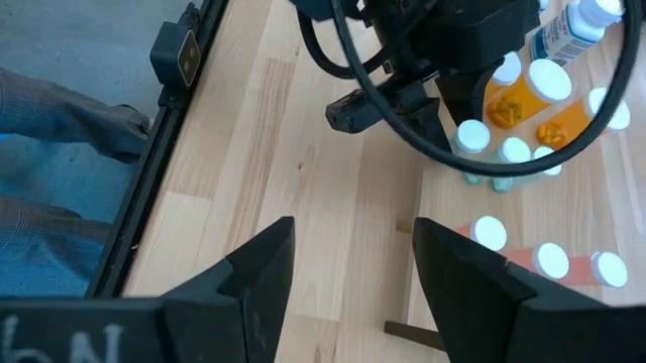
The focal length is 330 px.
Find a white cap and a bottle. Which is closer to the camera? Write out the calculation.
White cap: pixel (548, 79), depth ~ 30.5 cm
Bottle: pixel (570, 34), depth ~ 35.8 cm
Comparison: 30.5 < 35.8
Closer: white cap
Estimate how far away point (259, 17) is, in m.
0.40
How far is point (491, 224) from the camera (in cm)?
24.8
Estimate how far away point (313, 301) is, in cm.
30.6
